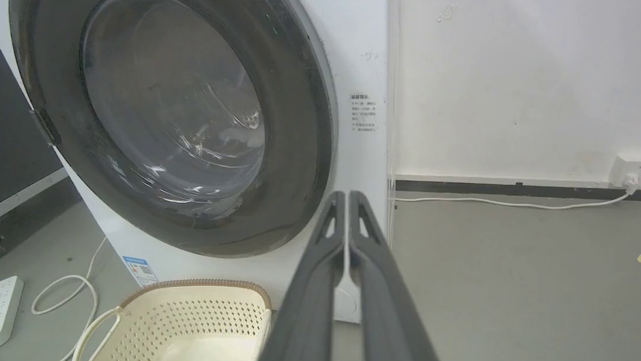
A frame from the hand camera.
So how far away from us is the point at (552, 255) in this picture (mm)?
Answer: About 684 millimeters.
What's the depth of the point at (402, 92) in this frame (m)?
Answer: About 0.848 meters.
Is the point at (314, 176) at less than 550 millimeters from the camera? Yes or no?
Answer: Yes.
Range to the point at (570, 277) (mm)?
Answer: About 625 millimeters.
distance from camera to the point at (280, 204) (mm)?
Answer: About 397 millimeters.
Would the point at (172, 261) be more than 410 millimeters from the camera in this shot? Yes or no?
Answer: Yes.
